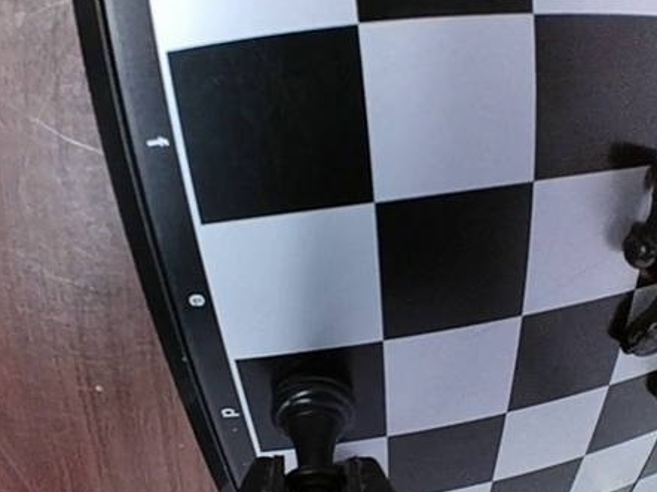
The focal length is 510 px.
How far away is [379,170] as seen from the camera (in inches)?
3.44

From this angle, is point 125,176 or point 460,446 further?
point 460,446

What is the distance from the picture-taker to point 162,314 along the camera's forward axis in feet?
0.322

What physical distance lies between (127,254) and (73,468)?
8.9 cm

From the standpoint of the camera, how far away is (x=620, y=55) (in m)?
0.081

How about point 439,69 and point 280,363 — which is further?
point 280,363

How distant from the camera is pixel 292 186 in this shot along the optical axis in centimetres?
8.7

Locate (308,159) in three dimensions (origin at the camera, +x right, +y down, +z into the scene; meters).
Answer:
(-0.003, -0.015, 0.085)

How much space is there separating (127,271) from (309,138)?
0.056m

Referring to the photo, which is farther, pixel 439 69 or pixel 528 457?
pixel 528 457

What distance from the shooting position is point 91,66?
75 mm

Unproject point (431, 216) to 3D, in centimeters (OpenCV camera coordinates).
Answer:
(1.9, -0.5, 9.3)

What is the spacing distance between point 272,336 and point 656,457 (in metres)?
0.150

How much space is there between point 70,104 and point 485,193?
8.5 centimetres

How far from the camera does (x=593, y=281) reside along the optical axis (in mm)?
104

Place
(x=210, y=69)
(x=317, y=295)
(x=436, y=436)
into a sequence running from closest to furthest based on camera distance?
(x=210, y=69) < (x=317, y=295) < (x=436, y=436)

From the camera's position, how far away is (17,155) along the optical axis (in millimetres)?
95

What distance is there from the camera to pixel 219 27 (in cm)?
7.4

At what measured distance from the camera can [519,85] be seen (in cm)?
8.2

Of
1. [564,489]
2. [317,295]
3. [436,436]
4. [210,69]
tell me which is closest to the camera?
[210,69]

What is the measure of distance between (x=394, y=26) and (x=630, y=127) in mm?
53

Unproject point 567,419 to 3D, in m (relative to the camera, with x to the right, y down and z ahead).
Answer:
(0.067, 0.049, 0.126)
